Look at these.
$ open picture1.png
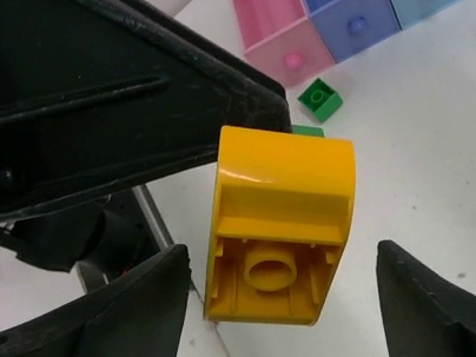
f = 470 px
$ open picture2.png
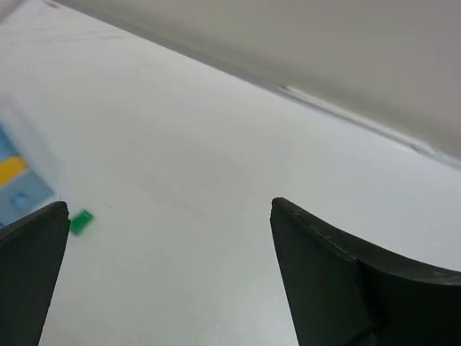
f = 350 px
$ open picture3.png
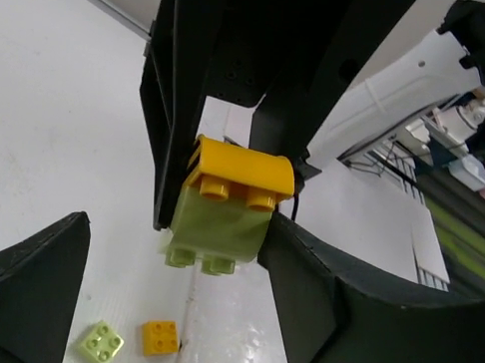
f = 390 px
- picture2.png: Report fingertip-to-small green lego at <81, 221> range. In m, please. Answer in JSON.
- {"result_m": 0.322}
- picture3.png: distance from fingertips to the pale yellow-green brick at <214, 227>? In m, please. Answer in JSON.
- {"result_m": 0.021}
